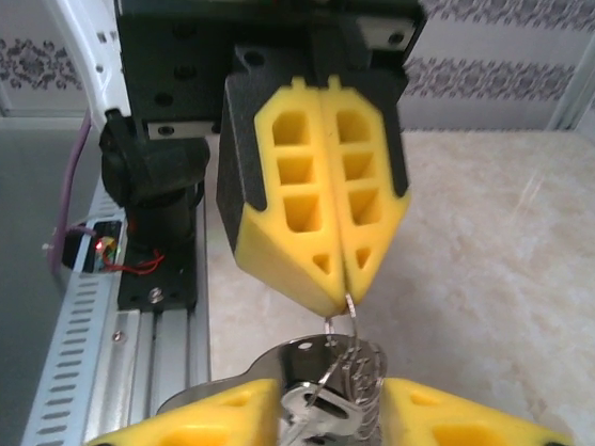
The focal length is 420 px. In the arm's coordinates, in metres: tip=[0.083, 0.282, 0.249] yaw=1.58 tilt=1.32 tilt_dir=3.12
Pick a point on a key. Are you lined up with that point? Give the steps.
Key: pixel (301, 400)
Spot straight below the gripper: below the picture
Error right in the picture ≈ -0.006 m
Error up in the picture ≈ 0.008 m
Picture right, in the arm's axes = (cos(yaw), sin(yaw)) = (cos(1.58), sin(1.58)) = (-0.009, 1.000)
Picture up, in the arm's axes = (-sin(yaw), cos(yaw)) = (-1.000, -0.009)
Move = error right · picture right + error up · picture up = -0.006 · (-0.009, 1.000) + 0.008 · (-1.000, -0.009) = (-0.008, -0.006) m
New position = tip + move = (0.083, 0.282) + (-0.008, -0.006) = (0.075, 0.276) m
Distance to move = √((-0.008)² + (-0.006)²) = 0.010 m
Lined up (within 0.02 m)? 0.010 < 0.02, so yes
